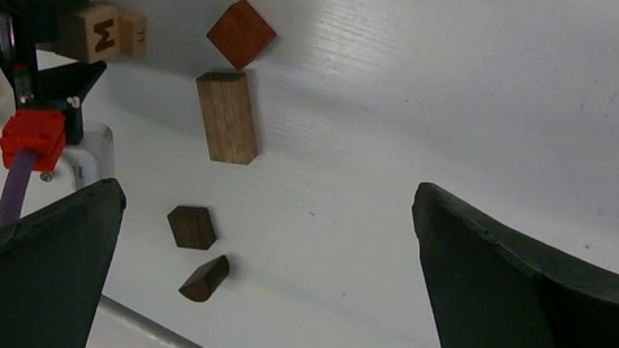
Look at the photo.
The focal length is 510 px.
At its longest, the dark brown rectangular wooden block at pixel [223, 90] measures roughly 0.06 meters.
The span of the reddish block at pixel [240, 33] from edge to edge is 0.03 meters.
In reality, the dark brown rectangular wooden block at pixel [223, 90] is 0.03 meters wide.
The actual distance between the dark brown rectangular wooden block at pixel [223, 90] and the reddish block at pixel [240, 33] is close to 0.04 meters.
